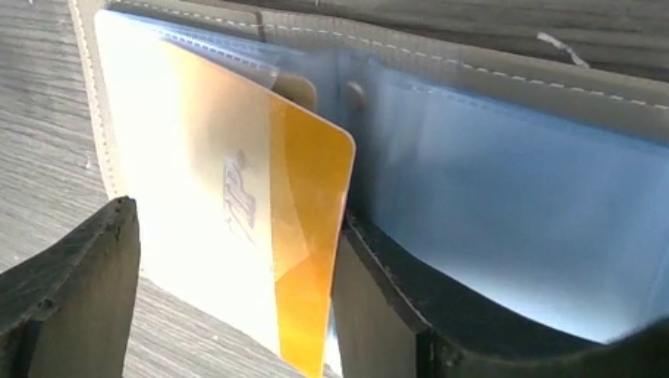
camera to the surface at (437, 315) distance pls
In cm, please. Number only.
8.7
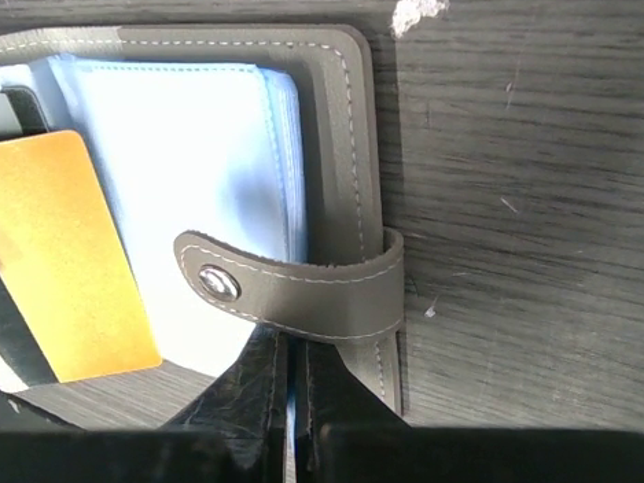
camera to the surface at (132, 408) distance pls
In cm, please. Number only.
23.9
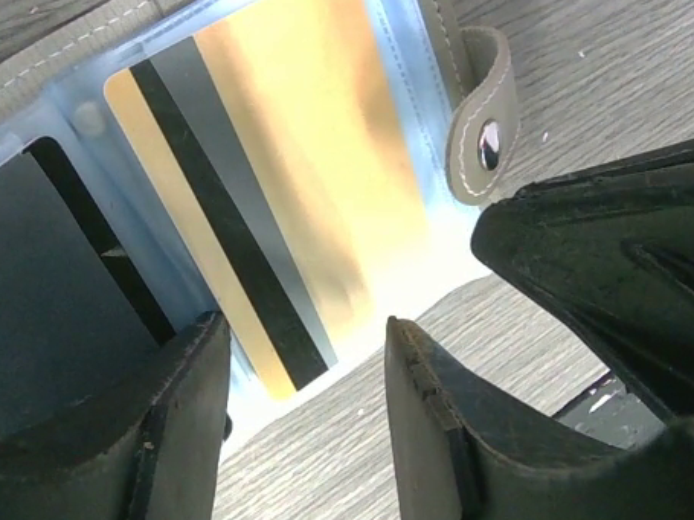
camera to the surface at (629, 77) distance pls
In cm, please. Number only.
19.4
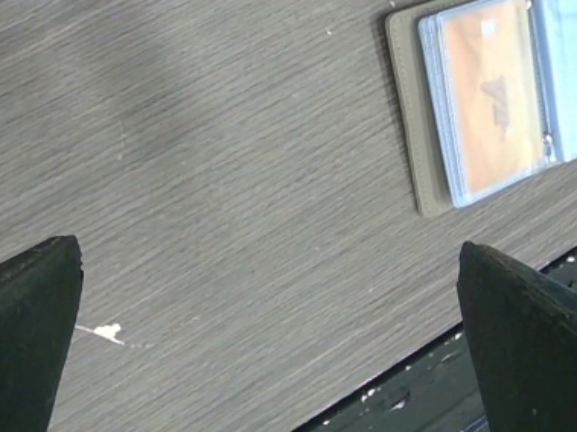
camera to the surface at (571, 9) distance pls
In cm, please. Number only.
32.4
